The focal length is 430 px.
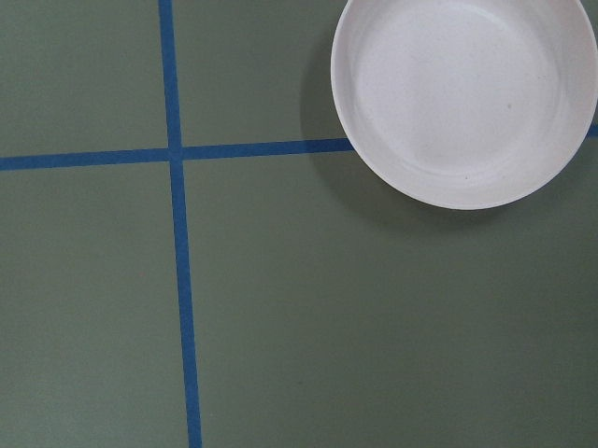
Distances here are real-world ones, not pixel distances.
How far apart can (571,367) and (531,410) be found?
1.87 inches

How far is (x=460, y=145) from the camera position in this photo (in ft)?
1.089

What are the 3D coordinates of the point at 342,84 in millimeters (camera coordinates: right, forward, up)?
(31, 309, 101)

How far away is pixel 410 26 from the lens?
0.328 metres

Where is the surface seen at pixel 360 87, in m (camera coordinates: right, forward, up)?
(0.046, 0.326, 0.104)

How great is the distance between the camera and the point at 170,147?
12.96 inches

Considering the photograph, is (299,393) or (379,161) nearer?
(379,161)

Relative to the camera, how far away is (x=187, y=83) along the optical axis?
1.077 ft

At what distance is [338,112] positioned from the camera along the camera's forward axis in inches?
12.00

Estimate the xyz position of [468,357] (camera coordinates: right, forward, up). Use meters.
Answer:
(0.134, 0.344, -0.105)

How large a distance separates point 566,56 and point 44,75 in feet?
1.293

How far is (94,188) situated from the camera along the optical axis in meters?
0.328

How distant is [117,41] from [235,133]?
0.366ft

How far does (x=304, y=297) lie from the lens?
0.337 metres

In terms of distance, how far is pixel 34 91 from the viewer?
0.324m

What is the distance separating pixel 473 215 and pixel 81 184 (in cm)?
30.2

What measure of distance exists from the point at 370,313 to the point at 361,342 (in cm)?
2.4

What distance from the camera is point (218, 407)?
13.23 inches

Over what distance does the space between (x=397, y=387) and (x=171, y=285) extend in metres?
0.194
